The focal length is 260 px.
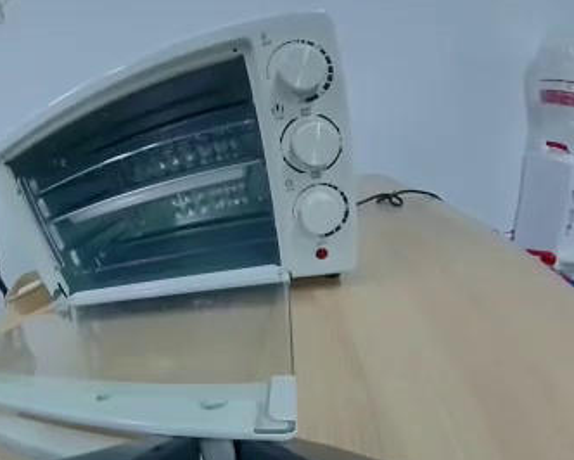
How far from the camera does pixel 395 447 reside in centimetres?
12.5

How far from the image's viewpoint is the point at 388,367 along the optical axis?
0.19 m

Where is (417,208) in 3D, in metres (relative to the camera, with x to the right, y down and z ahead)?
(0.278, -0.053, 0.570)

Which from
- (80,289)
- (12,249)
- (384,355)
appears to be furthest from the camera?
(12,249)

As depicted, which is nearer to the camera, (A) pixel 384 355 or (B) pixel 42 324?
(A) pixel 384 355

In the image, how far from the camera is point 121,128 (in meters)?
0.26

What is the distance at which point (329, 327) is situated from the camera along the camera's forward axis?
23.8 centimetres

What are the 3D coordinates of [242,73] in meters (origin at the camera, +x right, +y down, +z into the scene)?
(-0.035, -0.150, 0.242)

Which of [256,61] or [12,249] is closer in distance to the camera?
[256,61]

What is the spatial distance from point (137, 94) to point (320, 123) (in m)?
0.18

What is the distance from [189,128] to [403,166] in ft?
3.45

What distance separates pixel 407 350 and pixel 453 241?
10.64 inches

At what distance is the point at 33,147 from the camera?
22.9 centimetres

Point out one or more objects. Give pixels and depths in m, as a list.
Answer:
- oven door (165, 334): 0.223 m

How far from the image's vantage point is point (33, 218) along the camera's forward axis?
254mm

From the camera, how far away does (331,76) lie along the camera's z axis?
22.5 cm

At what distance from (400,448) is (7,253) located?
65.90 inches

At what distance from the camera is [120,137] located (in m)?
0.26
